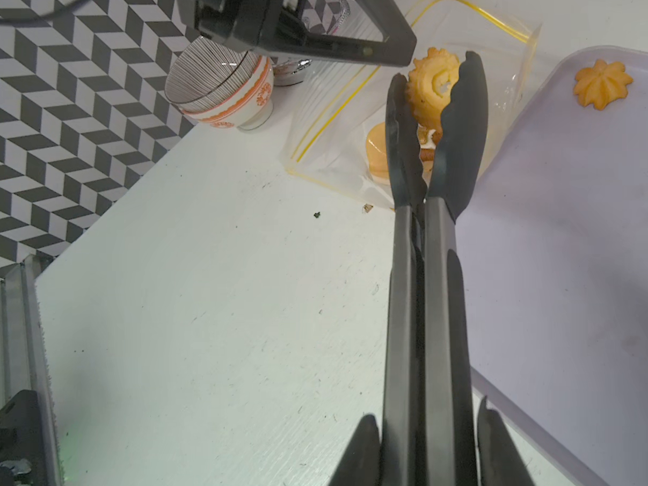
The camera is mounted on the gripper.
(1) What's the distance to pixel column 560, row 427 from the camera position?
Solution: ~17.9 cm
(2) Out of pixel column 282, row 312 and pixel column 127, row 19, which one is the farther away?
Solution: pixel column 127, row 19
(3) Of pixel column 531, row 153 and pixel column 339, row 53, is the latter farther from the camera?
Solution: nope
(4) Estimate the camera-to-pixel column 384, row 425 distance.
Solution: ~8.9 cm
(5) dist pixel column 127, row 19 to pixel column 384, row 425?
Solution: ~55.3 cm
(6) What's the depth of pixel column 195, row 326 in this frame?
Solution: ~35.7 cm
